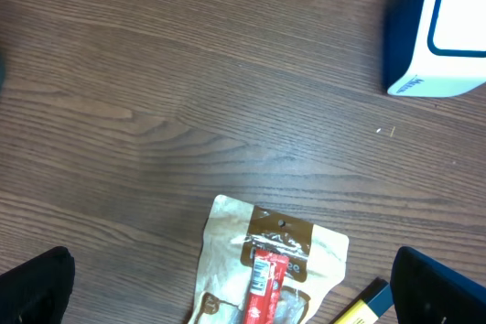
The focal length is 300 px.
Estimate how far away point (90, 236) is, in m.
0.32
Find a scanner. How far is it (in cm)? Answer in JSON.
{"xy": [451, 40], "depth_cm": 27.2}
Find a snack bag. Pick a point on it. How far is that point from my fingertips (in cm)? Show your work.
Where the fingertips would meet: pixel (226, 265), depth ≈ 9.5 cm
Snack bag: pixel (273, 268), depth ≈ 29.1 cm
Ahead = object depth - fingertip depth = 29.1 - 9.5 = 19.6 cm
Right of the fingertips ≈ 4.4 cm
Down from the fingertips ≈ 7.3 cm
Distance = √(ahead² + right² + down²) = √(19.6² + 4.4² + 7.3²) = 21.4 cm
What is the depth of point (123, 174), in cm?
32.6
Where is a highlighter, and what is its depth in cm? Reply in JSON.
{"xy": [364, 305], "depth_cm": 31.3}
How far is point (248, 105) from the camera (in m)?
0.33
